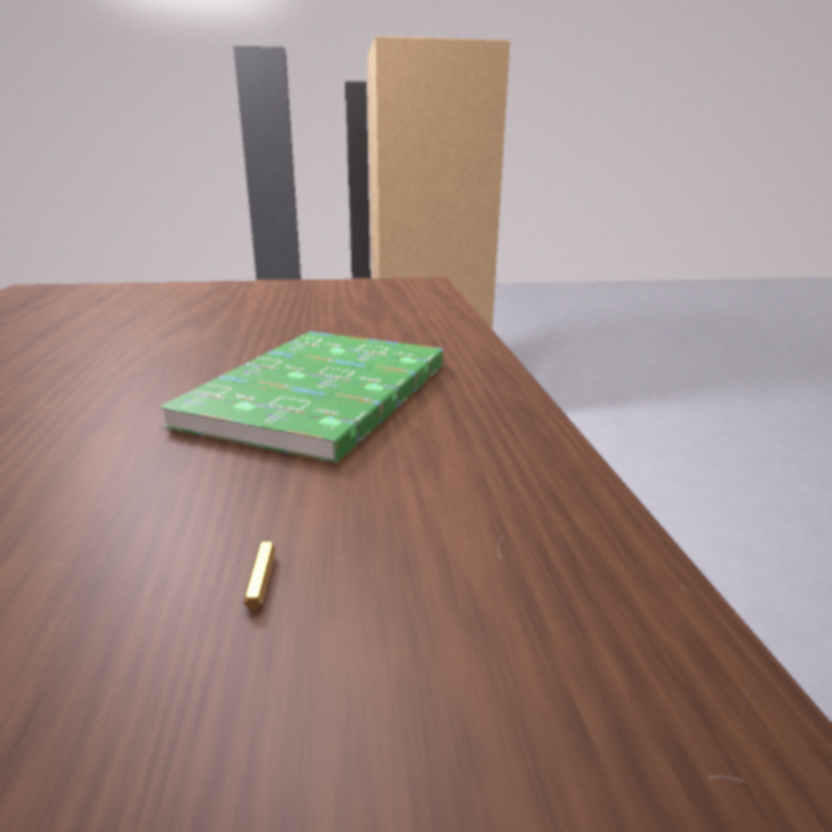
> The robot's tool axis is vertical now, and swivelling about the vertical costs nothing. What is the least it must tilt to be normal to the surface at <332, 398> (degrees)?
approx. 0°
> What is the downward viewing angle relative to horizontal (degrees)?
approx. 24°
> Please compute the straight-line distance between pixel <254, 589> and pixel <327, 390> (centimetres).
approx. 21 cm
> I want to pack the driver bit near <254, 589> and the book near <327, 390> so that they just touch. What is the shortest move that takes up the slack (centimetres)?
approx. 10 cm
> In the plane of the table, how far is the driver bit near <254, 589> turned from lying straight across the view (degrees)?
approx. 87°
